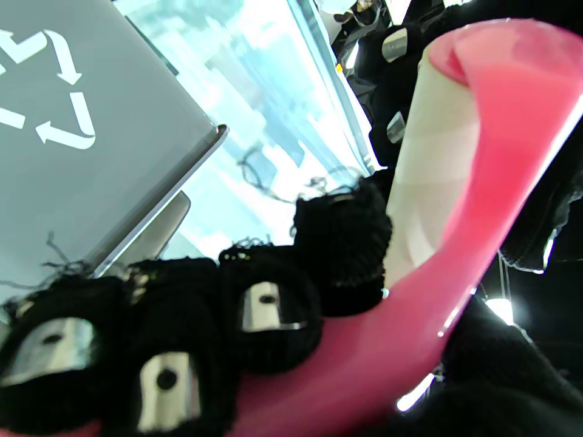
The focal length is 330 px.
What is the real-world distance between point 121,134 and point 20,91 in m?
0.06

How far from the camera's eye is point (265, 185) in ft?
2.42

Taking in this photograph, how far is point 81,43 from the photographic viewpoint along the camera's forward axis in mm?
221

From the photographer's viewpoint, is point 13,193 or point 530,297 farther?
point 530,297

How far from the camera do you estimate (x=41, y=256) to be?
19.7cm

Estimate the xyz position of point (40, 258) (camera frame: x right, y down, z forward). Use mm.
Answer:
(-155, 25, 197)

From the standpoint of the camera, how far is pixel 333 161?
102.8 cm

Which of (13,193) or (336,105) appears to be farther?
(336,105)

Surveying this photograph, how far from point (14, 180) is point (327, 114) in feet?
3.21

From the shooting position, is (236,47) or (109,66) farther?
(236,47)

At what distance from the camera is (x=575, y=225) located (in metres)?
2.52

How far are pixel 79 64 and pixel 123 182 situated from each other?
8.3 cm

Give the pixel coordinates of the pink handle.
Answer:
[416, 315]

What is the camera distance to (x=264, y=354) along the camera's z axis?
0.234 feet

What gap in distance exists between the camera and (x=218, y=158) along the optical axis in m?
0.65

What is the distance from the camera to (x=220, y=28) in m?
0.79

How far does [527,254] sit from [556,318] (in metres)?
2.88

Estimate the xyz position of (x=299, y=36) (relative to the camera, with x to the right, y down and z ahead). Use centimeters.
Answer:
(2.2, -55.5, 101.8)
